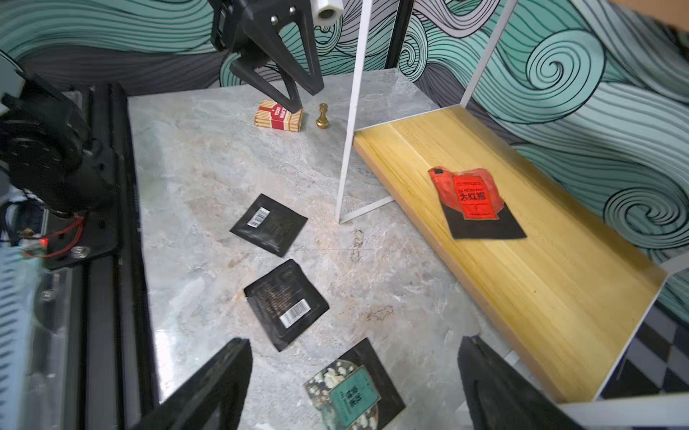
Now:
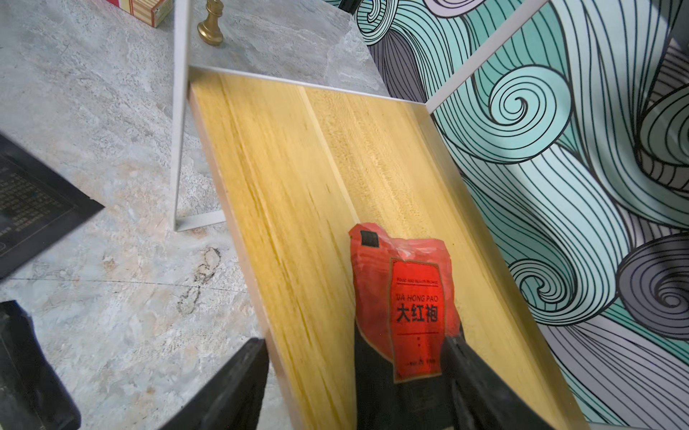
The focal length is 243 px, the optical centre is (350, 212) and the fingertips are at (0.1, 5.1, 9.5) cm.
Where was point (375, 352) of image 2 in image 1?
[453, 209]
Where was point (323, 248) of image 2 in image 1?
[418, 179]
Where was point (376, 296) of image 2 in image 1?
[447, 191]
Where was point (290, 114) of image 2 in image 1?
[388, 135]
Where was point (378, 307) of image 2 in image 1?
[450, 195]
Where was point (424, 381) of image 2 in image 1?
[482, 220]
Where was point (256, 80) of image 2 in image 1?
[371, 127]
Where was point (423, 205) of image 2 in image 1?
[470, 156]
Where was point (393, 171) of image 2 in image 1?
[446, 144]
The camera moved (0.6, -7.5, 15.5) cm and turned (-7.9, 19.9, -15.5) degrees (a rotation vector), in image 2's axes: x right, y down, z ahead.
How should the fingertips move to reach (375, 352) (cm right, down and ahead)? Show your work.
Match in image 1: (453, 209)
Lens distortion: small
Without the rotation = (453, 209) rotated by (7.9, -19.9, 15.5) degrees = (366, 192)
Shift in y = 192 - 352 = -160 px
Pixels from centre = 192 - 212 = -20 px
Depth = (focal length * move down - pixels from centre * move ahead) / shift = (243 * (-7.5) - (-20) * 15.5) / (-160) = (-1822.5 - (-310)) / (-160) = -1512.5 / (-160) = 9.5 cm
Right of the camera ~ 1.0 cm
Down from the camera ~ 5.1 cm
From the fingertips = (right, down, depth) - fingertips = (1.0, 5.1, 9.5) - (0.1, 5.1, 9.5) = (0.9, 0.0, 0.0) cm
Is that point where the fingertips would close? yes
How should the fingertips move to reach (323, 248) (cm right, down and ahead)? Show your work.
Match in image 1: (418, 179)
Lens distortion: small, but non-square pixels can throw off triangulation
Estimated depth ~ 10.8 cm
Right of the camera = (x - centre x) * depth / focal length = (323 - 350) * 10.8 / 243 = -1.2 cm
Down from the camera = (y - centre y) * depth / focal length = (248 - 212) * 10.8 / 243 = 1.6 cm
From the fingertips = (right, down, depth) - fingertips = (-1.2, 1.6, 10.8) - (0.1, 5.1, 9.5) = (-1.3, -3.5, 1.3) cm
Is that point where the fingertips would close? no
